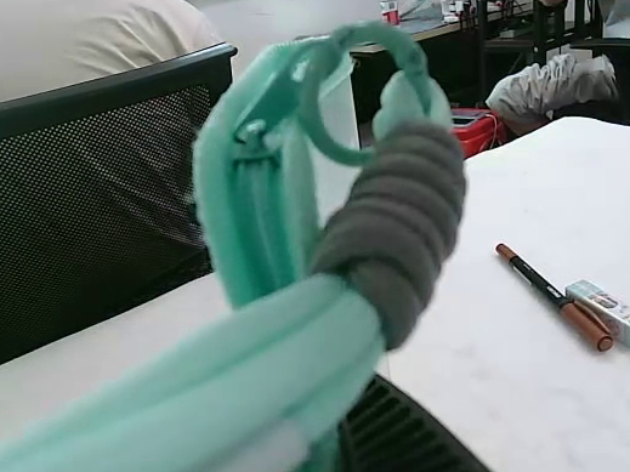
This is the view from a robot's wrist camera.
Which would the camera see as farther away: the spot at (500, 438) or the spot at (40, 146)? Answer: The spot at (40, 146).
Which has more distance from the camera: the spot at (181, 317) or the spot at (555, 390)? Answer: The spot at (181, 317).
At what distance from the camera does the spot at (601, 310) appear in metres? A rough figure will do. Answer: 0.28 m.
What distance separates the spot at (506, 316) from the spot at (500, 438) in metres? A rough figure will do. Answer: 0.08 m.
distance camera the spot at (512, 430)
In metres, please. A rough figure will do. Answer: 0.25 m.
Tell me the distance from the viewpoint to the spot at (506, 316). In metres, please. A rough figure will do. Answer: 0.31 m.
